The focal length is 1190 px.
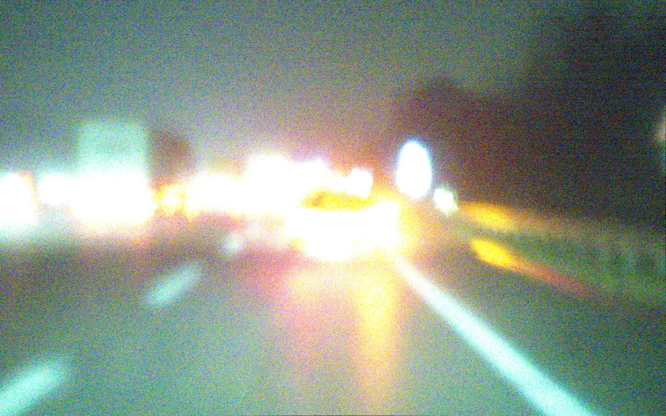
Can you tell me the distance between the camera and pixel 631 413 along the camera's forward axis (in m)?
8.11

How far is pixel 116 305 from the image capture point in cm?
1520

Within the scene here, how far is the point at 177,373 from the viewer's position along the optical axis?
9.95m

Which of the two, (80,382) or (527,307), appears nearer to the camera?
(80,382)

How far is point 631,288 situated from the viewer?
58.7ft

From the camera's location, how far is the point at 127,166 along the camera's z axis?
44.4 meters

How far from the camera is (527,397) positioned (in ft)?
29.6

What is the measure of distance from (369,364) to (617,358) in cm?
239

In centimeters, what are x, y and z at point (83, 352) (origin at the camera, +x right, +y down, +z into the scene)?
(-227, 135, 1087)

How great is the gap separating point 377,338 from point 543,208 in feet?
98.6

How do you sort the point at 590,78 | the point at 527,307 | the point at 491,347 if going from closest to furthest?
the point at 491,347, the point at 527,307, the point at 590,78

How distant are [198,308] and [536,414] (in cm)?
748

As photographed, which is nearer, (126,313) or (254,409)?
(254,409)

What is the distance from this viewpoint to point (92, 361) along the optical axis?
33.8 ft

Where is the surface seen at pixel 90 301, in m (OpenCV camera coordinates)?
(-3.14, 1.27, 15.48)

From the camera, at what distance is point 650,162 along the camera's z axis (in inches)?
698

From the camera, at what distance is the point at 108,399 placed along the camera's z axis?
8.53 metres

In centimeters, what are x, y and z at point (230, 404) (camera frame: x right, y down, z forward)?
(-70, 138, 824)

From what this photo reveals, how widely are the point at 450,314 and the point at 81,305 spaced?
15.4 feet

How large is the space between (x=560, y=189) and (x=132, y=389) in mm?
33230

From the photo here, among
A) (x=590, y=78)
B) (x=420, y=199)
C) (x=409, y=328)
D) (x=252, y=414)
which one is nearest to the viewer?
(x=252, y=414)

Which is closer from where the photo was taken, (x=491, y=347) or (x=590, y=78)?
(x=491, y=347)

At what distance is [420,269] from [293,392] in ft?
43.1
